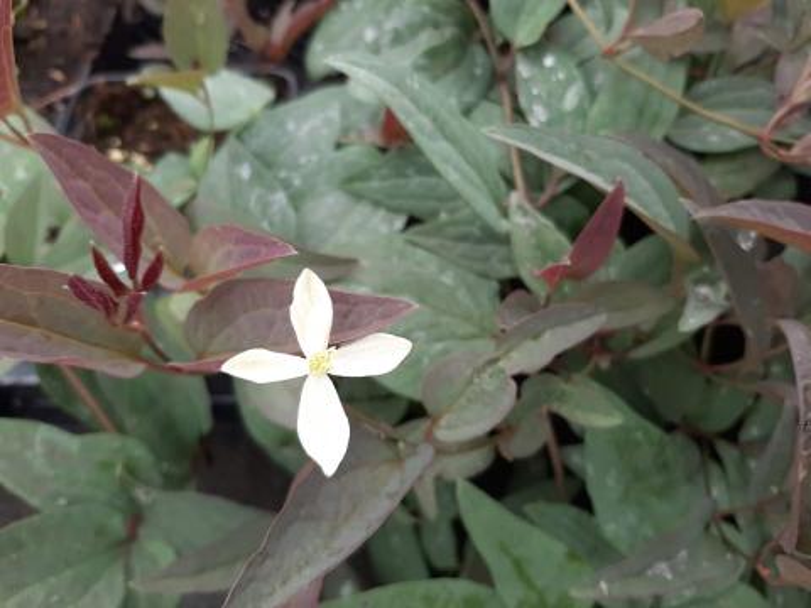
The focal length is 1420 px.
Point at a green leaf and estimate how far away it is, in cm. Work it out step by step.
Pixel: (607, 171)
Endpoints: (490, 129), (688, 218)
Size in the image = sqrt((688 - 490)^2 + (218 - 129)^2) = 217 px
Real size ≈ 5.4 cm
Depth = focal length * real size / size in the image = 1420 * 5.4 / 217 = 35.3 cm
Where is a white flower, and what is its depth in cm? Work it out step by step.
Pixel: (318, 369)
Endpoints: (311, 271), (328, 475)
Size in the image = sqrt((328 - 311)^2 + (475 - 271)^2) = 205 px
Real size ≈ 4.2 cm
Depth = focal length * real size / size in the image = 1420 * 4.2 / 205 = 29.1 cm
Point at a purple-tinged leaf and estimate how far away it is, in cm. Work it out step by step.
Pixel: (718, 244)
Endpoints: (659, 142), (769, 343)
Size in the image = sqrt((769 - 659)^2 + (343 - 142)^2) = 229 px
Real size ≈ 5.7 cm
Depth = focal length * real size / size in the image = 1420 * 5.7 / 229 = 35.3 cm
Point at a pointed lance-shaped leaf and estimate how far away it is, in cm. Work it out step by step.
Pixel: (272, 318)
Endpoints: (186, 323), (413, 309)
Size in the image = sqrt((413 - 186)^2 + (323 - 309)^2) = 227 px
Real size ≈ 5.1 cm
Depth = focal length * real size / size in the image = 1420 * 5.1 / 227 = 31.9 cm
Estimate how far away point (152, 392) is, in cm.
42.3
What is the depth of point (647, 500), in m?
0.377
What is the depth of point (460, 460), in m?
0.369
